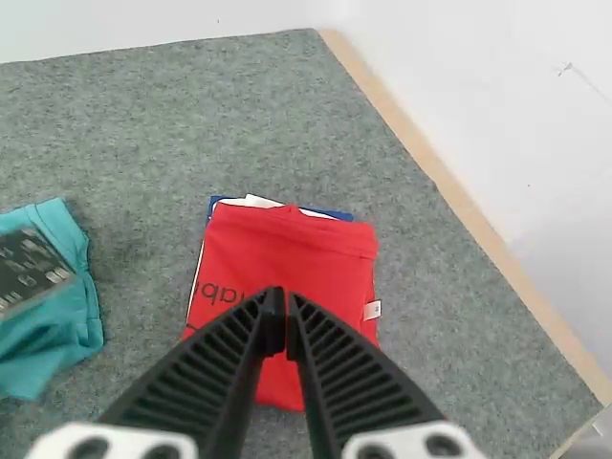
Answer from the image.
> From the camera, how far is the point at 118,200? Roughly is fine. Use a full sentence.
The point at 118,200 appears at a camera distance of 41 cm.
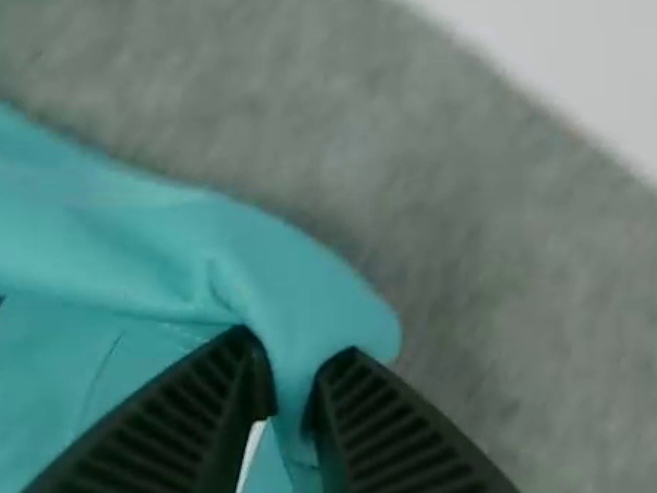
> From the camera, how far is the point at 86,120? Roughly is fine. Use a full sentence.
The point at 86,120 appears at a camera distance of 24 cm.
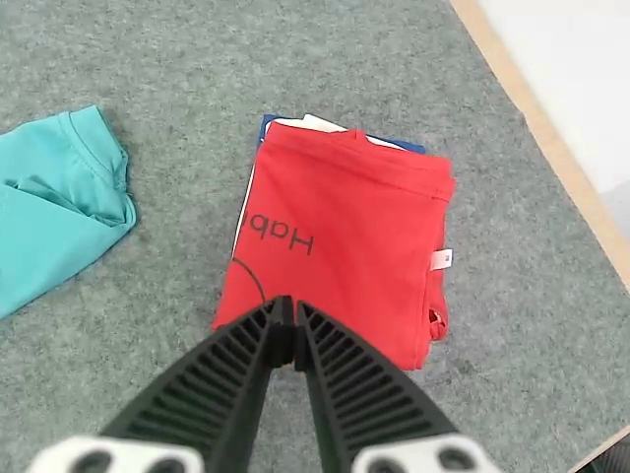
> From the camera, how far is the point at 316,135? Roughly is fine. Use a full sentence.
The point at 316,135 appears at a camera distance of 34 cm.
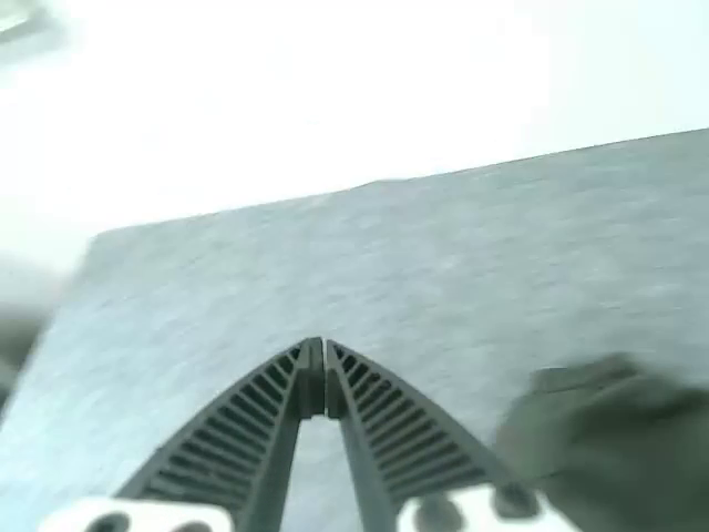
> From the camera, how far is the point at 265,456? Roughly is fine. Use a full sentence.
The point at 265,456 appears at a camera distance of 9 cm.
